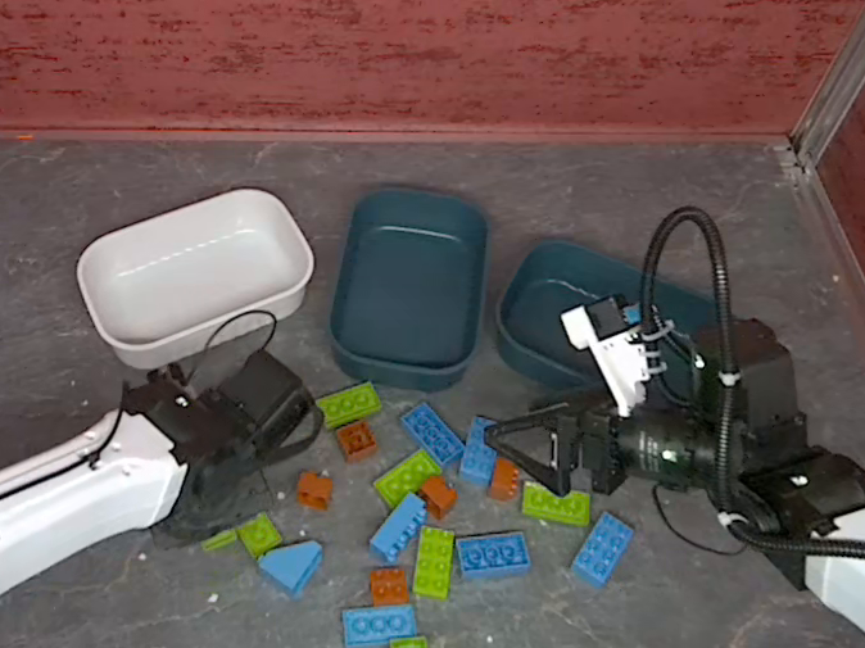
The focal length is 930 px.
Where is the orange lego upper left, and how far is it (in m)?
(357, 440), 0.957 m
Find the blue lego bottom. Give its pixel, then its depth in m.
(363, 626), 0.835 m
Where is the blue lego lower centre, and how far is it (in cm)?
(479, 556), 87.1 cm
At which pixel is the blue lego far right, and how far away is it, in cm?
(606, 548), 87.6 cm
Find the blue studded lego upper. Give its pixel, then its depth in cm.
(475, 467), 92.9 cm
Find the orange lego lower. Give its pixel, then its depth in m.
(388, 589), 0.848 m
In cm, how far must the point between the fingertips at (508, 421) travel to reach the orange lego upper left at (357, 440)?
21.3
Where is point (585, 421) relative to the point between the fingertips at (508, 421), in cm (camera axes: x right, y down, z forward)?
4.1, -1.8, -8.8
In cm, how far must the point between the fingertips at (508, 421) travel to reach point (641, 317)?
15.1
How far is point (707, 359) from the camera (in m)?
0.65
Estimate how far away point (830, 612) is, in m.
0.86
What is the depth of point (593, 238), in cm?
115.0
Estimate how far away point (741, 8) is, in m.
1.13
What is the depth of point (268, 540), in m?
0.89
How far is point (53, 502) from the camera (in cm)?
51.6
